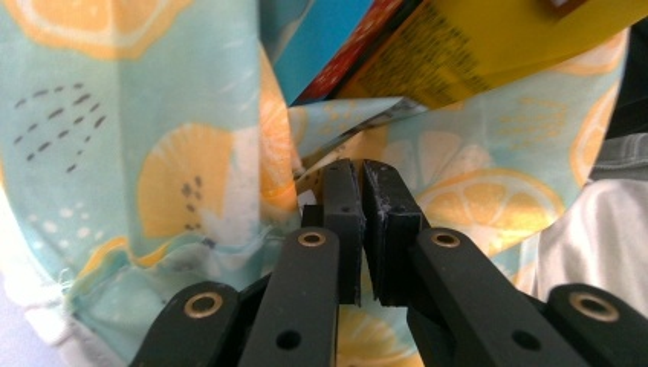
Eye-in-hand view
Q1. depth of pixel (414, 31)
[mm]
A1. The camera is 95 millimetres from pixel (414, 31).

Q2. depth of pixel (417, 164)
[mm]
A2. The camera is 118 millimetres from pixel (417, 164).

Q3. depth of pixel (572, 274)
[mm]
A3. The camera is 211 millimetres from pixel (572, 274).

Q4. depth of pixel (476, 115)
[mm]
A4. The camera is 106 millimetres from pixel (476, 115).

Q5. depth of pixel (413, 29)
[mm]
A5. The camera is 95 millimetres from pixel (413, 29).

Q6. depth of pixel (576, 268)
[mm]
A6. The camera is 211 millimetres from pixel (576, 268).

